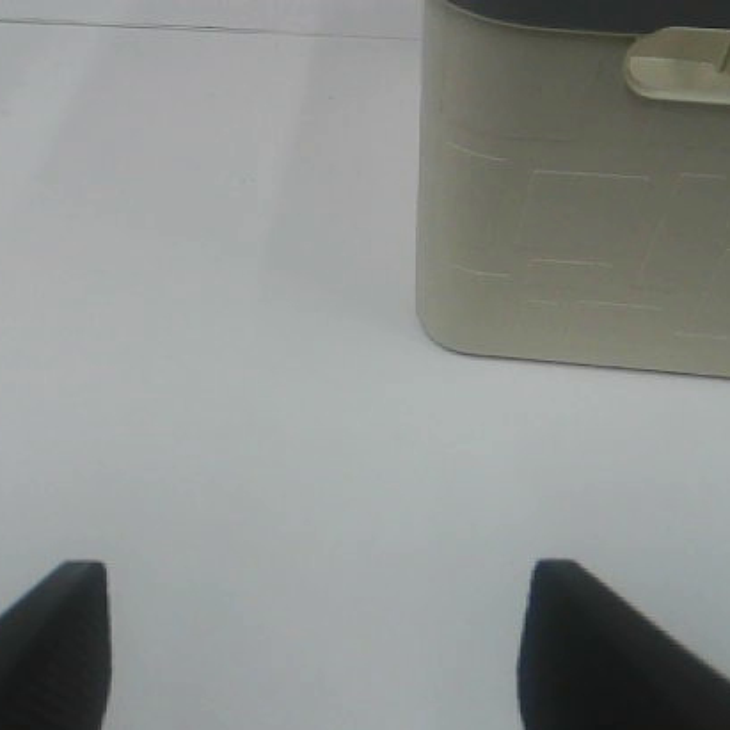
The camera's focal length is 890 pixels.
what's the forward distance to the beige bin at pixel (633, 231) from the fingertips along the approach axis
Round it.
29 cm
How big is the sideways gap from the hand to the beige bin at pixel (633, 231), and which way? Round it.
right by 15 cm
